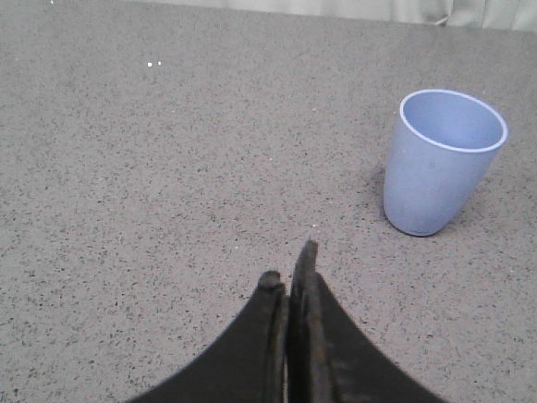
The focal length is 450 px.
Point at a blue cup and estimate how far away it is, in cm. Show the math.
Pixel: (434, 180)
Opposite edges: (391, 221), (469, 95)
Apparent size = √((469 - 391)² + (221 - 95)²) = 148 px
True size ≈ 11.8 cm
Depth = focal length · true size / apparent size = 450 · 11.8 / 148 = 35.9 cm
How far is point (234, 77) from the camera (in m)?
0.552
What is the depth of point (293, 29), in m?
0.662
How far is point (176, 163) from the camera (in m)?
0.431
